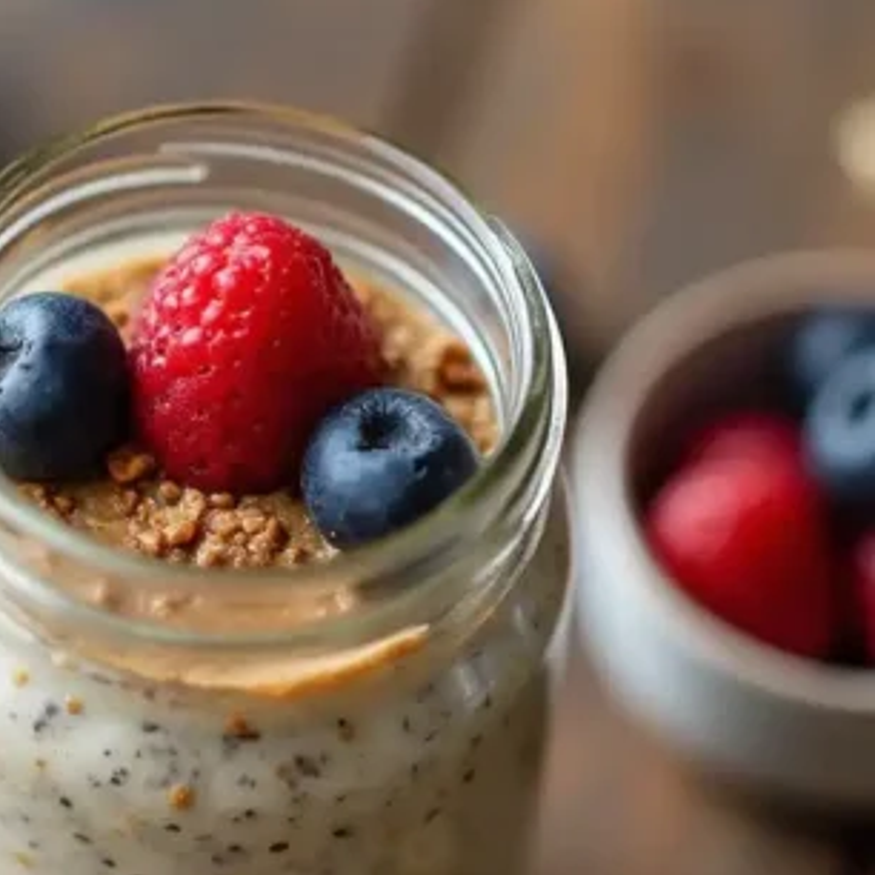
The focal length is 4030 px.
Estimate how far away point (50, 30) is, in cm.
59.0
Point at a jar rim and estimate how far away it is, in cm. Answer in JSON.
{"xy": [338, 573], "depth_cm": 38.9}
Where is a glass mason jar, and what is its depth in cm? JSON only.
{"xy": [218, 730], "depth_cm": 40.8}
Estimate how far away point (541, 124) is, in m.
0.58
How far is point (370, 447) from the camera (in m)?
0.40
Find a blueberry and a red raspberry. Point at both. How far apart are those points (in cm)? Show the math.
Blueberry: pixel (47, 387), depth: about 40.5 cm
Red raspberry: pixel (247, 353), depth: about 40.6 cm
Gap in the image plane: about 2.0 cm
Depth gap = 40.6 - 40.5 = 0.1 cm
Distance = sqrt(gap in the image plane^2 + depth gap^2) = sqrt(2.0^2 + 0.1^2) = 2.0 cm
